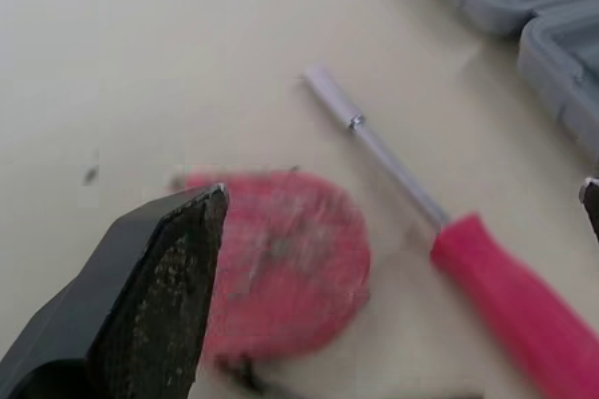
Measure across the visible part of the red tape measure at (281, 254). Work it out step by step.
Physical size ≈ 5.8 cm
Endpoints: (272, 172), (293, 355)
Size in pixels = √((293 - 272)² + (355 - 172)²) = 184 px
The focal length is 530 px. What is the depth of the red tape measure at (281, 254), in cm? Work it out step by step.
Distance = focal length × physical size / size in pixels = 530 × 5.8 / 184 = 16.7 cm
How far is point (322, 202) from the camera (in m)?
0.171
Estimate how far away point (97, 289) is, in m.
0.062
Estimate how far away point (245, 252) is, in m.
0.158
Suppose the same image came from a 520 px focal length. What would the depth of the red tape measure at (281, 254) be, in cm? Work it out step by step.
Distance = focal length × physical size / size in pixels = 520 × 5.8 / 184 = 16.4 cm
